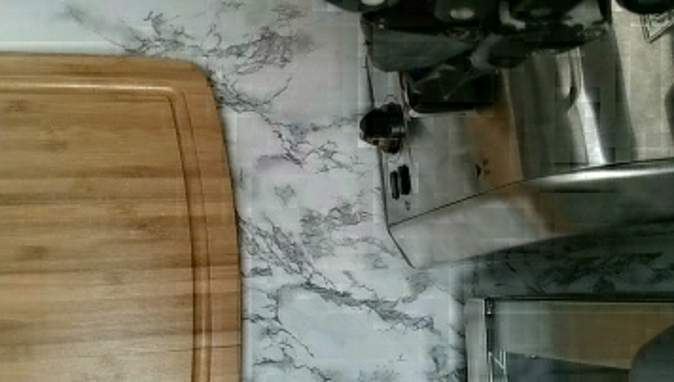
Where along the depth axis is pixel (x=606, y=108), counting from the camera? [millimeters]
It's 209 mm away.

What depth would a depth sensor at the camera report for pixel (x=137, y=57)? [millimeters]
Somewhere near 339 mm.

Camera-to-pixel (x=266, y=123) range? [millimeters]
Close to 367 mm.

What distance separates pixel (x=442, y=303) from pixel (x=137, y=57)? [millimeters]
I'd say 238 mm.

Which is farther out, pixel (x=76, y=312) or pixel (x=442, y=303)?
Farther: pixel (x=442, y=303)

what depth is pixel (x=63, y=44) at
[millimeters]
It's 348 mm away.

How far off is pixel (x=608, y=309) from whoever took this picture? [millimeters]
Approximately 243 mm.

Using depth, how far is pixel (x=76, y=312) from pixel (x=266, y=123)? [millimeters]
The distance is about 153 mm.

